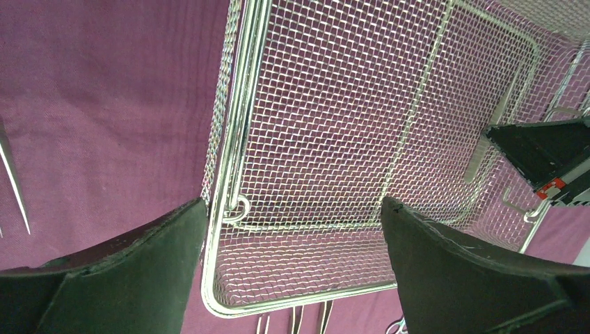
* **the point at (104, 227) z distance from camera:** 194 mm.
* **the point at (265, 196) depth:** 236 mm.
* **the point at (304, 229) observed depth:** 267 mm.
